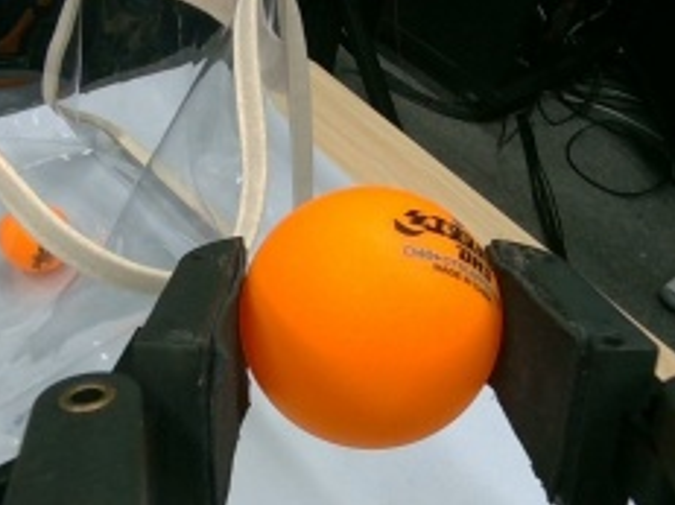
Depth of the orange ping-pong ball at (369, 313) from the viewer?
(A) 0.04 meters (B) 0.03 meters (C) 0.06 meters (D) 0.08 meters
(D)
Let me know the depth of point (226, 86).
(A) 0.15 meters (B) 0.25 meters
(B)
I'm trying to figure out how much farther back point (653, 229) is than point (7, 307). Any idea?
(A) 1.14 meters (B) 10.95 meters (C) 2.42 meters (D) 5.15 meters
(A)
